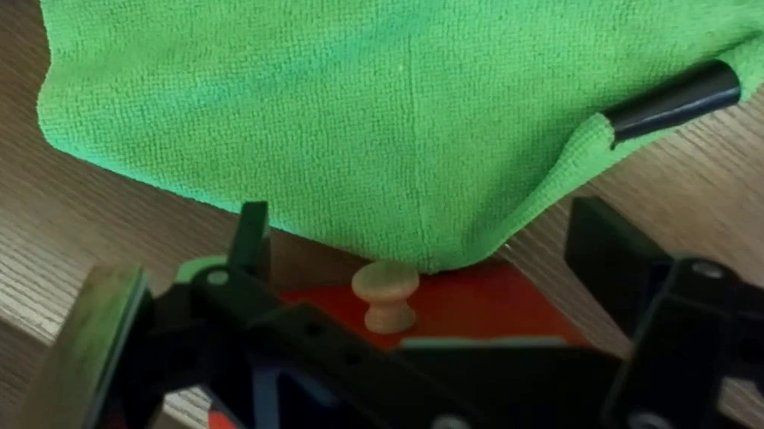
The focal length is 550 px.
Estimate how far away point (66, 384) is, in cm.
8.5
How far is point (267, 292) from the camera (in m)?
0.11
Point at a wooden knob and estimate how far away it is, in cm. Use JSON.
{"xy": [386, 297], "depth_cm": 19.0}
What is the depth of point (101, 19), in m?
0.22
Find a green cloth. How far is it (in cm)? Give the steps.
Location: (328, 83)
Opposite edges: (46, 79), (762, 79)
Apparent size = 762 - 46 = 716 px
Actual size ~ 26.9 cm
Distance from the camera = focal length * actual size / apparent size = 550 * 26.9 / 716 = 20.7 cm
